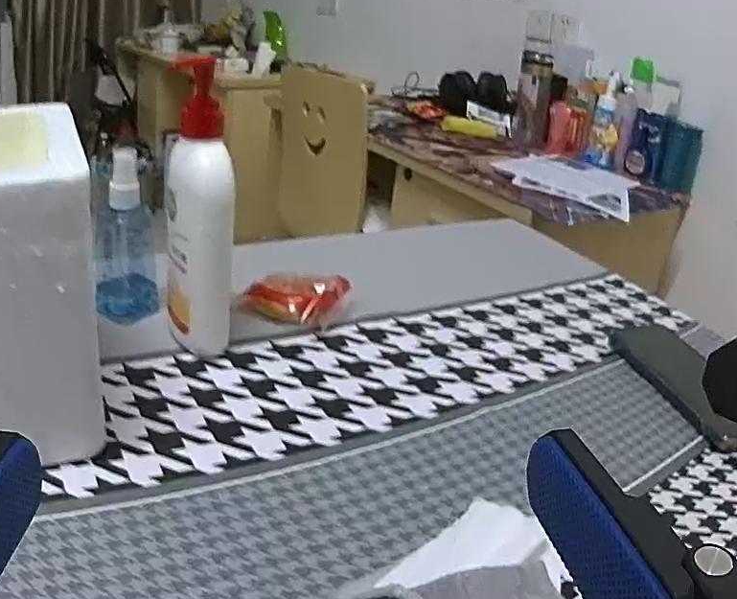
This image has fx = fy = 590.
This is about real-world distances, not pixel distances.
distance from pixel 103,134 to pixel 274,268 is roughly 107.2 inches
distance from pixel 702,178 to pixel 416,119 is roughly 26.8 inches
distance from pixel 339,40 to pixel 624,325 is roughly 78.0 inches
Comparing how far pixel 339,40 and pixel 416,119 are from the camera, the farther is pixel 339,40.
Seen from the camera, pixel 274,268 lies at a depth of 21.1 inches.
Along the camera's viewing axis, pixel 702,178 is 44.3 inches out.
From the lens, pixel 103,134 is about 109.6 inches away.
